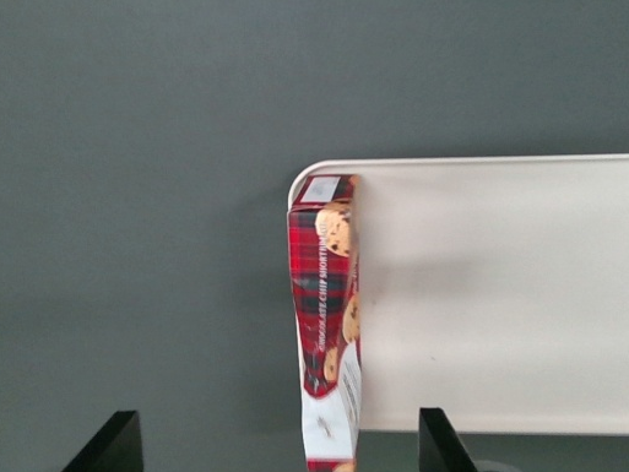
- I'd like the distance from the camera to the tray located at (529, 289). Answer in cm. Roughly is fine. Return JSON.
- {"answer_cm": 37}
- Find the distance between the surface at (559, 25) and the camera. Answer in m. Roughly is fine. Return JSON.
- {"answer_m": 0.31}
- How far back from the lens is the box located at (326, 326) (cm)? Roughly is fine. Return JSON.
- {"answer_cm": 29}
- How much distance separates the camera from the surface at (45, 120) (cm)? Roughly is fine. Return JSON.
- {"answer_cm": 35}
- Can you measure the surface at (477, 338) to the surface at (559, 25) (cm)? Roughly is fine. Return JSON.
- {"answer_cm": 24}
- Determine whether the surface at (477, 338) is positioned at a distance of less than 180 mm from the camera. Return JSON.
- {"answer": false}
